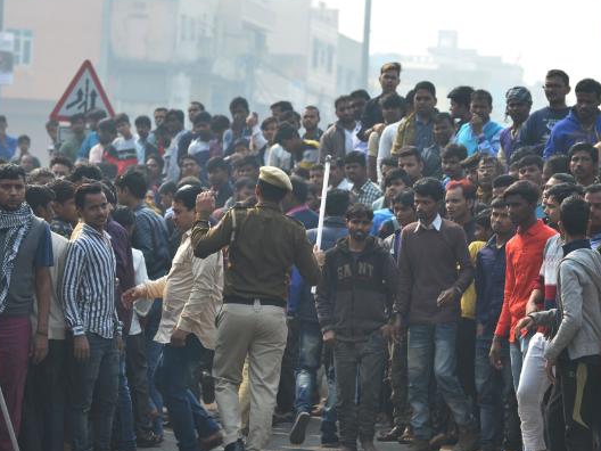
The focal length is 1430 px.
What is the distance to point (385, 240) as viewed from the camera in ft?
40.8

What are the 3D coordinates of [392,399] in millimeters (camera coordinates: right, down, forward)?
(780, 1478, 12163)

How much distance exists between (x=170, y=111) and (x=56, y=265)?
12.6 m

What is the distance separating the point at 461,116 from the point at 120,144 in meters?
6.18

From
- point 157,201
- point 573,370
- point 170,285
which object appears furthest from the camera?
point 157,201

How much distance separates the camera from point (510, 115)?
14532 millimetres

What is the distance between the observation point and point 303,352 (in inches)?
480

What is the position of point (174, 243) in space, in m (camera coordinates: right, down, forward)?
(-1.10, 0.15, 12.50)

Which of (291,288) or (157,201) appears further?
(157,201)

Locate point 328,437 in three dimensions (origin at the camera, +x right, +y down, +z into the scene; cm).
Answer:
(23, 174, 1170)

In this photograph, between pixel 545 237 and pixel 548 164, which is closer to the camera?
pixel 545 237

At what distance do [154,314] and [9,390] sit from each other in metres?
2.68

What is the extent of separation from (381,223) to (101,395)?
423 centimetres

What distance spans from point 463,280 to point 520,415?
1.60 meters

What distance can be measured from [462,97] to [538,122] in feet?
6.66

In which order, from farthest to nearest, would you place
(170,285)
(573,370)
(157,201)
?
(157,201), (170,285), (573,370)

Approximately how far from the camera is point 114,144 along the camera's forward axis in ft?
66.5

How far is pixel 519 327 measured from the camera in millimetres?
9399

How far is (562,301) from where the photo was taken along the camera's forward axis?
29.0 feet

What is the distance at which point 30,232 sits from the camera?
367 inches

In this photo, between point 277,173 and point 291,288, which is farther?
point 291,288

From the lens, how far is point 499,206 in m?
10.8

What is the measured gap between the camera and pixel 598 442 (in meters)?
8.80
